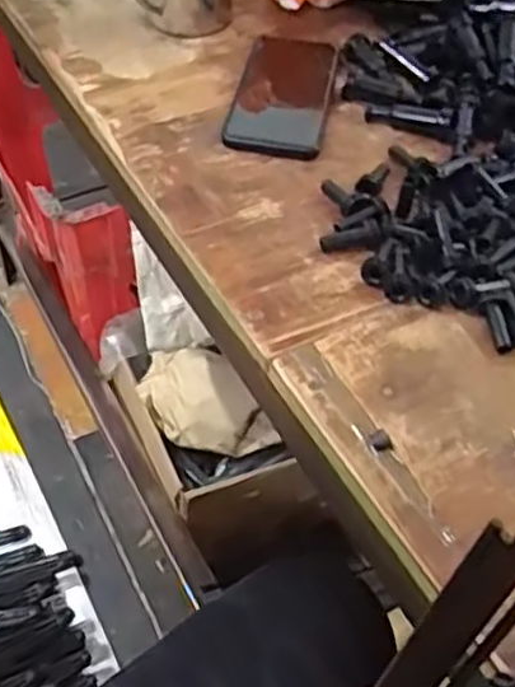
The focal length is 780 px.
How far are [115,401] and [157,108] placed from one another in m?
0.612

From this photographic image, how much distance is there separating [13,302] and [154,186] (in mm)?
964

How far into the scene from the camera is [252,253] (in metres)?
0.505

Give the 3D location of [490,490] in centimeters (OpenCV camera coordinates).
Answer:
(11.7, 7.4, 41.1)

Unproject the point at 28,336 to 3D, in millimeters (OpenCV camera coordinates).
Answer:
(-414, -12, 1387)

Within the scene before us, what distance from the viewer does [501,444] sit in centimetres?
42.7

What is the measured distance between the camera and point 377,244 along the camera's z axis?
0.505 meters

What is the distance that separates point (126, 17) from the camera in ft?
2.258

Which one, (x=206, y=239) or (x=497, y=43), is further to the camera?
(x=497, y=43)

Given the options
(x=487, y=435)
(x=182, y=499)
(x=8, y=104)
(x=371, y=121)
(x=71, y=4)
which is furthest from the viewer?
(x=8, y=104)

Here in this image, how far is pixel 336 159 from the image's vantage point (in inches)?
22.36

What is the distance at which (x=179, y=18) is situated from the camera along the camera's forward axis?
2.233ft

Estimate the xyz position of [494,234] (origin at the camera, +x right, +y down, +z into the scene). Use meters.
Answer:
(0.153, -0.071, 0.512)

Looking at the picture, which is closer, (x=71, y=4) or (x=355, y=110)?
(x=355, y=110)

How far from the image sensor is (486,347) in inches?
18.40

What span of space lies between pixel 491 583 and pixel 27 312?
134.3 centimetres

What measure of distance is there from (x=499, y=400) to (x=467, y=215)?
0.464ft

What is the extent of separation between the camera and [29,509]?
1170 millimetres

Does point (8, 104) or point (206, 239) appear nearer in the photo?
point (206, 239)

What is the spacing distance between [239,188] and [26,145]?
2.687 feet

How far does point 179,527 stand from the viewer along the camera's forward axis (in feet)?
3.313

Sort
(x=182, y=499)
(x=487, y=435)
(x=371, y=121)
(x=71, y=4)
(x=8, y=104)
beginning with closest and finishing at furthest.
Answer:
(x=487, y=435) → (x=371, y=121) → (x=71, y=4) → (x=182, y=499) → (x=8, y=104)

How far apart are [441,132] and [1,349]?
3.092ft
